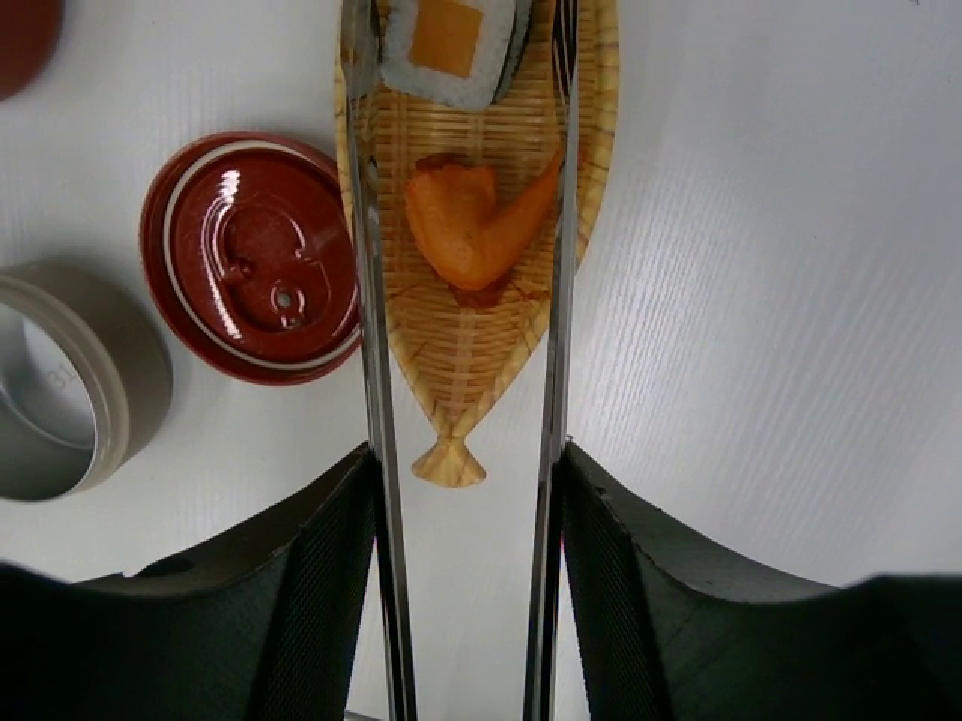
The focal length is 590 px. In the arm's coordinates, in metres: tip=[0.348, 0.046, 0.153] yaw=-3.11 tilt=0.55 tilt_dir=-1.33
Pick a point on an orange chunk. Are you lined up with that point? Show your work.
Orange chunk: at (448, 26)
Where the gripper would land: (501, 330)
Offset right in the picture ≈ -0.017 m
Offset up in the picture ≈ 0.110 m
Picture right, in the arm's axes = (cos(yaw), sin(yaw)) = (cos(-3.11), sin(-3.11)) = (-1.000, -0.032)
Picture up, in the arm's axes = (-sin(yaw), cos(yaw)) = (0.032, -1.000)
Move = offset right × picture right + offset up × picture up = -0.017 × (-1.000, -0.032) + 0.110 × (0.032, -1.000) = (0.021, -0.109) m
Goal = tip + move = (0.348, 0.046) + (0.021, -0.109) = (0.369, -0.063) m
Length of the move = √(0.021² + (-0.109)²) = 0.111 m
Lined up (within 0.02 m)? 0.111 ≥ 0.02, so no
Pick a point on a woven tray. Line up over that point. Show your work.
Woven tray: at (459, 353)
Where the gripper would land: (501, 330)
Offset right in the picture ≈ -0.018 m
Offset up in the picture ≈ -0.012 m
Picture right, in the arm's axes = (cos(yaw), sin(yaw)) = (cos(-3.11), sin(-3.11)) = (-1.000, -0.032)
Picture up, in the arm's axes = (-sin(yaw), cos(yaw)) = (0.032, -1.000)
Move = offset right × picture right + offset up × picture up = -0.018 × (-1.000, -0.032) + (-0.012) × (0.032, -1.000) = (0.018, 0.013) m
Goal = tip + move = (0.348, 0.046) + (0.018, 0.013) = (0.366, 0.059) m
Length of the move = √(0.018² + 0.013²) = 0.022 m
Already lined up (within 0.02 m)? 0.022 ≥ 0.02, so no
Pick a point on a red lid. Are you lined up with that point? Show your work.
Red lid: at (245, 241)
Where the gripper would land: (501, 330)
Offset right in the picture ≈ -0.124 m
Offset up in the picture ≈ 0.032 m
Picture right, in the arm's axes = (cos(yaw), sin(yaw)) = (cos(-3.11), sin(-3.11)) = (-1.000, -0.032)
Picture up, in the arm's axes = (-sin(yaw), cos(yaw)) = (0.032, -1.000)
Move = offset right × picture right + offset up × picture up = -0.124 × (-1.000, -0.032) + 0.032 × (0.032, -1.000) = (0.125, -0.028) m
Goal = tip + move = (0.348, 0.046) + (0.125, -0.028) = (0.473, 0.018) m
Length of the move = √(0.125² + (-0.028)²) = 0.128 m
Lined up (within 0.02 m)? 0.128 ≥ 0.02, so no
